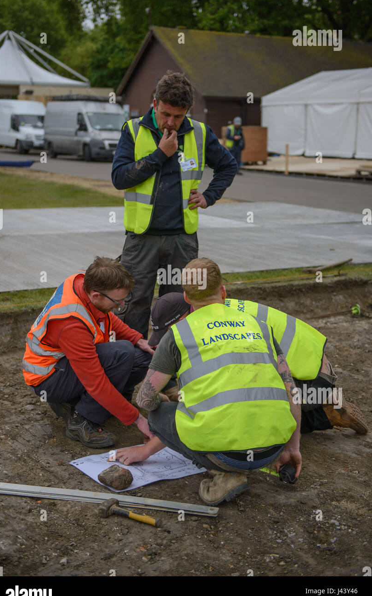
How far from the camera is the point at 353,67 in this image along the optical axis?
38.5 meters

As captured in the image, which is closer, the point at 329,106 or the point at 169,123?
the point at 169,123

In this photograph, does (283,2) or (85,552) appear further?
(283,2)

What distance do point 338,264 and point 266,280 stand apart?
1260mm

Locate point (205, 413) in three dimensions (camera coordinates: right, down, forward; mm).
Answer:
(96, 557, 3154)

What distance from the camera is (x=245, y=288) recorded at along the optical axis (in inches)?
286

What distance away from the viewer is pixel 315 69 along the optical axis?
37.0 metres

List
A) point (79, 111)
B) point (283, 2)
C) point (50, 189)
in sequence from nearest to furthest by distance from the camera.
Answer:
point (50, 189) → point (79, 111) → point (283, 2)

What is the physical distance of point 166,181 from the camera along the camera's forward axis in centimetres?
469

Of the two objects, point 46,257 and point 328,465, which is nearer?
point 328,465

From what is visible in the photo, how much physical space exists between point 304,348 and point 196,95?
99.6 feet

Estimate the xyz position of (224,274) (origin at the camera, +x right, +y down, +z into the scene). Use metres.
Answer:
(0.46, -0.28, 7.72)

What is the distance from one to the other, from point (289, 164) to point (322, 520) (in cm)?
2507

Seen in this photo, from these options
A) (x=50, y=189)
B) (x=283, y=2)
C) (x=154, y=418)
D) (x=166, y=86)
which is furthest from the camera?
(x=283, y=2)

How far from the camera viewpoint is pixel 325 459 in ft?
13.2

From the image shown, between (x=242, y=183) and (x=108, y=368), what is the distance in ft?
52.8

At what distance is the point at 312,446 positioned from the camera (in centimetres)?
422

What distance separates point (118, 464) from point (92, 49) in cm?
7407

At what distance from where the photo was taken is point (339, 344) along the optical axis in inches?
246

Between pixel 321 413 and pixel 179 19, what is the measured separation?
1825 inches

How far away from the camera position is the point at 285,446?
3614 mm

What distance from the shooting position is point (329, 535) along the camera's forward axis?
10.6 ft

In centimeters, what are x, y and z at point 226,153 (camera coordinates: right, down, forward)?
(31, -112, 504)
